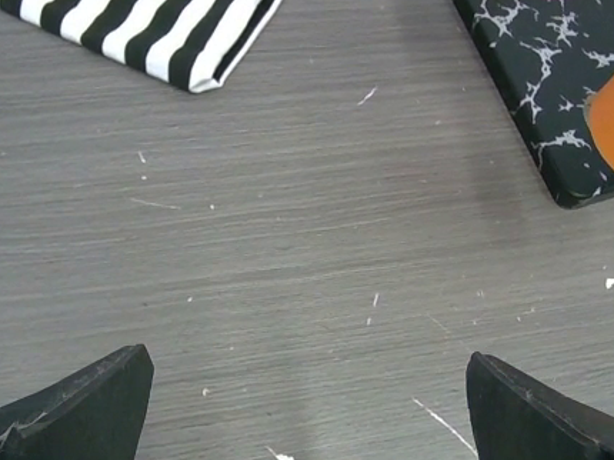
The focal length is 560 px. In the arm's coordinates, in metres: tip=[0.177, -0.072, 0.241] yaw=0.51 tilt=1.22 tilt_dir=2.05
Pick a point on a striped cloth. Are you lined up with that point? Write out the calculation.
Striped cloth: pixel (174, 16)
Going straight down, the gripper lands at: (278, 441)
Error right in the picture ≈ -0.095 m
Error up in the picture ≈ 0.332 m
Picture right, in the arm's axes = (cos(yaw), sin(yaw)) = (cos(0.51), sin(0.51)) = (0.873, 0.488)
Picture up, in the arm's axes = (-sin(yaw), cos(yaw)) = (-0.488, 0.873)
Move = error right × picture right + error up × picture up = -0.095 × (0.873, 0.488) + 0.332 × (-0.488, 0.873) = (-0.245, 0.243) m
Target = tip + move = (0.177, -0.072) + (-0.245, 0.243) = (-0.068, 0.171) m
Length of the move = √((-0.245)² + 0.243²) = 0.345 m
Lined up (within 0.02 m)? 0.345 ≥ 0.02, so no
